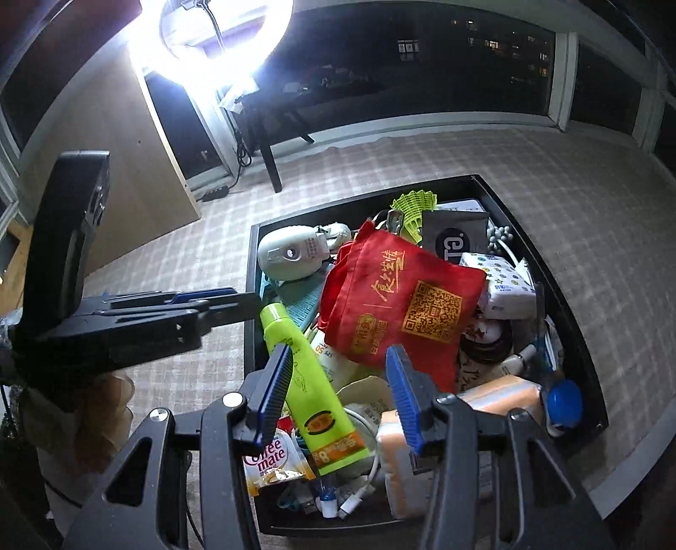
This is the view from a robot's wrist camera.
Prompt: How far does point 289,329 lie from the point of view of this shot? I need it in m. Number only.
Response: 0.22

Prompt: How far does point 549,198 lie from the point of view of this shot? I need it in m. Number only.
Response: 0.32

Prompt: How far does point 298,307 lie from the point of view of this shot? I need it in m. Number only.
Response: 0.25

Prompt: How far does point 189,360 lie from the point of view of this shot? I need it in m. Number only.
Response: 0.29

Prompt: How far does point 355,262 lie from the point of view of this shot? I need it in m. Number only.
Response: 0.19

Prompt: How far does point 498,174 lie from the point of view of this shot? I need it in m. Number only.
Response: 0.37

